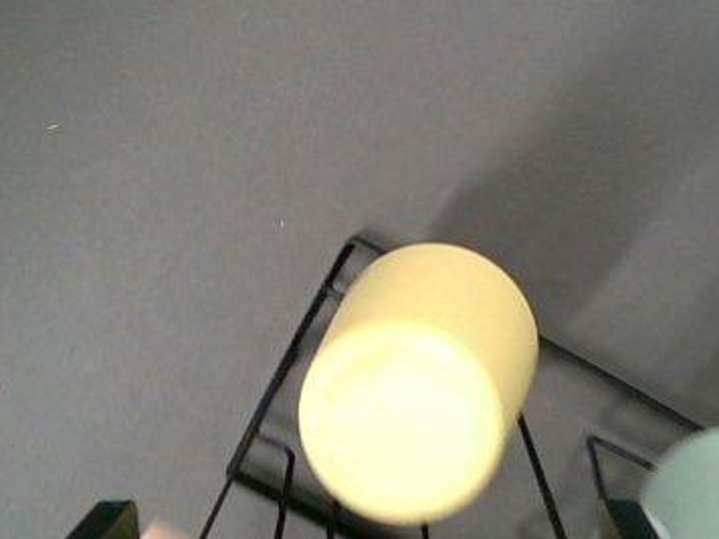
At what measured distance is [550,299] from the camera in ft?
1.161

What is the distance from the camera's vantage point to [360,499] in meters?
0.214

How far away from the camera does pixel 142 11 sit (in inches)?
13.40

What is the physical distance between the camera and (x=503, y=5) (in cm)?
32.9

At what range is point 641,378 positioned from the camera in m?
0.359

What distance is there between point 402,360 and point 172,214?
0.186m

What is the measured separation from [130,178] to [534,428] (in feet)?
0.718

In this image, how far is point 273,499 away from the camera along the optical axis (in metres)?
0.379

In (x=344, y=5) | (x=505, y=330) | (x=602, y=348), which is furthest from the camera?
(x=602, y=348)

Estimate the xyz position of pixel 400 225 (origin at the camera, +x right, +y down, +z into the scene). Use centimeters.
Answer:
(1.9, -2.0, 35.2)

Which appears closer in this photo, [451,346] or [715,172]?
[451,346]

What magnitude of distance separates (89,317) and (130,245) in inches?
1.59

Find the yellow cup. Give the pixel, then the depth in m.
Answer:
(413,392), 0.207 m

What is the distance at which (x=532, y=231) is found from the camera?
348 millimetres

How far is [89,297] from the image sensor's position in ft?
1.210

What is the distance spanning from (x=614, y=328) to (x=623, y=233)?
4.4cm

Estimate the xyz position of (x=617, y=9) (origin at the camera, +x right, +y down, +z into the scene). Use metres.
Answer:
(0.110, -0.112, 0.326)

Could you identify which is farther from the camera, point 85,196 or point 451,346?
point 85,196
